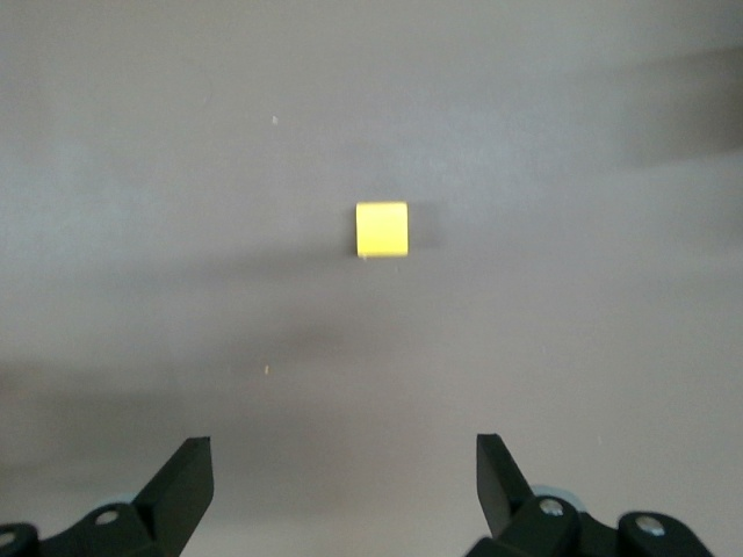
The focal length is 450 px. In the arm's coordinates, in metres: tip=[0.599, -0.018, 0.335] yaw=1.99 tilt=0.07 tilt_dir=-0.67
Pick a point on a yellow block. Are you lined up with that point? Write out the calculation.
Yellow block: pixel (382, 229)
Where the gripper would land: (380, 289)
Gap right in the image ≈ 0.005 m
Gap up in the image ≈ 0.068 m
Image right, in the arm's axes = (cos(yaw), sin(yaw)) = (cos(1.99), sin(1.99)) = (-0.407, 0.913)
Image up, in the arm's axes = (-sin(yaw), cos(yaw)) = (-0.913, -0.407)
Move = gap right × image right + gap up × image up = 0.005 × (-0.407, 0.913) + 0.068 × (-0.913, -0.407) = (-0.064, -0.023) m
New position = tip + move = (0.599, -0.018) + (-0.064, -0.023) = (0.535, -0.041) m
Distance to move = √((-0.064)² + (-0.023)²) = 0.068 m
Lined up (within 0.02 m)? 0.068 ≥ 0.02, so no
